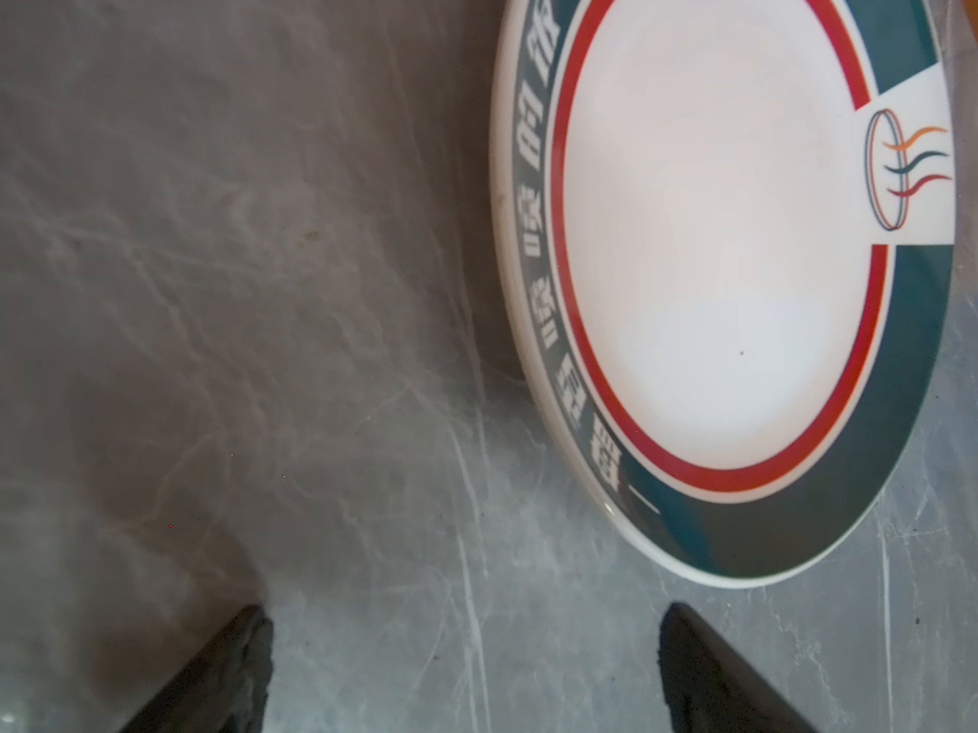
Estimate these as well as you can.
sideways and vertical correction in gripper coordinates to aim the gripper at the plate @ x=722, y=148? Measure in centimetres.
Go 8.1 centimetres right and 7.5 centimetres up.

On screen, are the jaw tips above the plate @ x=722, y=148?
No.

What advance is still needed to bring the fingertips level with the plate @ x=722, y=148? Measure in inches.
Approximately 3.9 inches.

